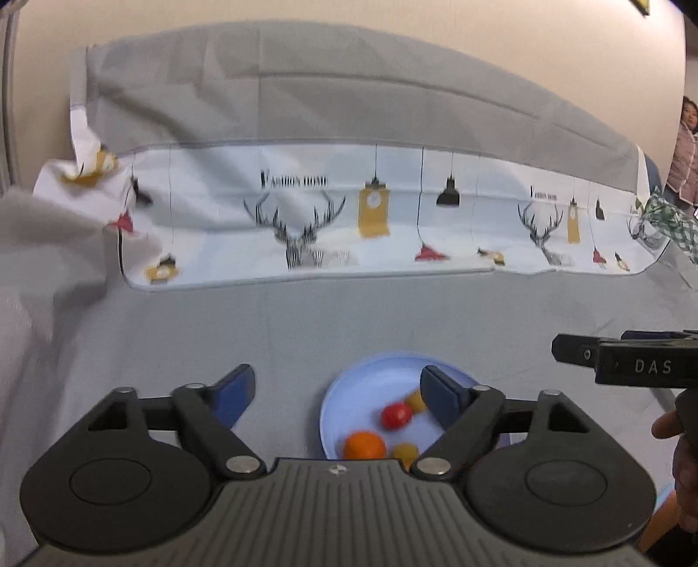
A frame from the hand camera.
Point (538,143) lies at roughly 64.7cm from the camera.
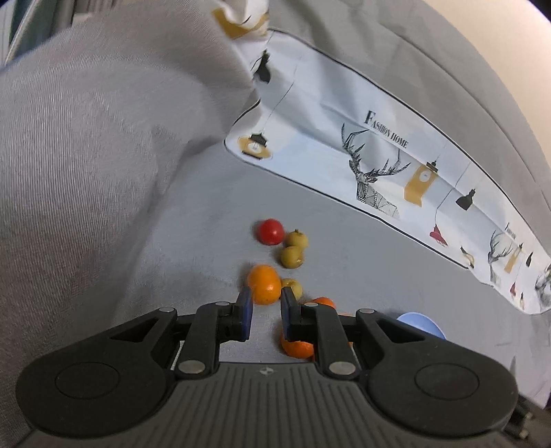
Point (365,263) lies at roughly 37.3cm from the camera.
